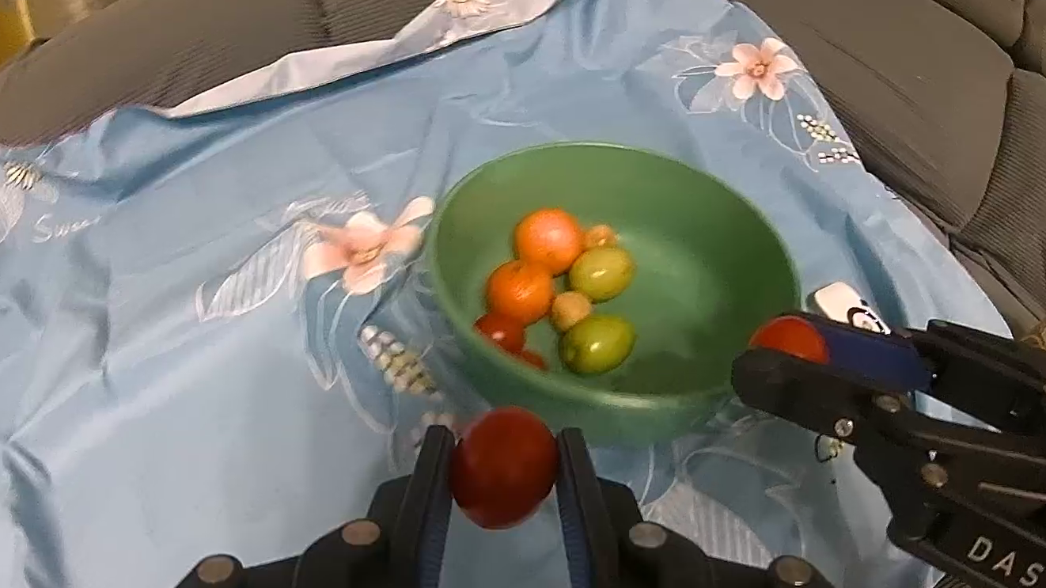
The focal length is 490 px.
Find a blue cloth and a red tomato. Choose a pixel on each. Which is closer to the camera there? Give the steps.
Blue cloth: at (190, 354), depth ≈ 26.9 cm
Red tomato: at (506, 454), depth ≈ 10.5 cm
Comparison: 10.5 < 26.9
Closer: red tomato
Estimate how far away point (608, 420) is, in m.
0.205
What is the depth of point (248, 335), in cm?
28.6
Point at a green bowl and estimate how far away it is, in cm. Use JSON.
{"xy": [713, 265], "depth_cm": 31.7}
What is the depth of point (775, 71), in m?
0.502
